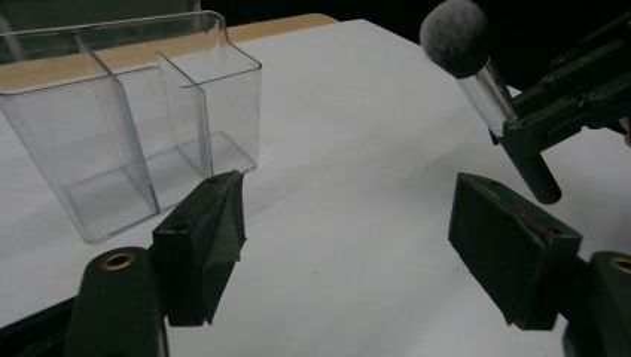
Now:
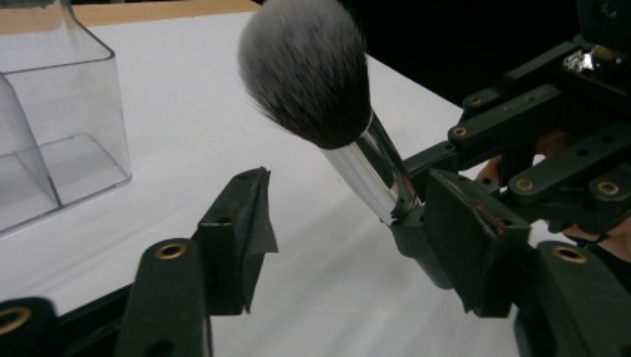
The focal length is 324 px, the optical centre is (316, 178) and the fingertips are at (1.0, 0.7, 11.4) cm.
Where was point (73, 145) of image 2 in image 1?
[213, 140]
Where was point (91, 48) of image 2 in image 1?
[239, 61]
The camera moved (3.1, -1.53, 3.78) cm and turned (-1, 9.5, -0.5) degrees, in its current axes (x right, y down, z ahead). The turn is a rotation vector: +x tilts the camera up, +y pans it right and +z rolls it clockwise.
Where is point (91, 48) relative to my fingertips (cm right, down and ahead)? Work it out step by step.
In image 1: (239, 61)
Lens distortion: small
Without the rotation = (239, 61) rotated by (1, -9.5, 0.5) degrees = (180, 47)
Shift in x = 180 - 91 = 89 px
Pixels from centre = 180 - 316 = -136 px
Depth = (focal length * move right - pixels from centre * move ahead) / shift = (324 * 3.1 - (-136) * 3.78) / 89 = (1004.4 - (-514.08)) / 89 = 1518.48 / 89 = 17.1 cm
Right of the camera = (x - centre x) * depth / focal length = (91 - 316) * 17.1 / 324 = -11.9 cm
Down from the camera = (y - centre y) * depth / focal length = (48 - 178) * 17.1 / 324 = -6.9 cm
Offset = (right, down, depth) - fingertips = (-11.9, -6.9, 17.1) - (1.0, 0.7, 11.4) = (-12.9, -7.6, 5.7) cm
Would closing now pinch that exact spot? no
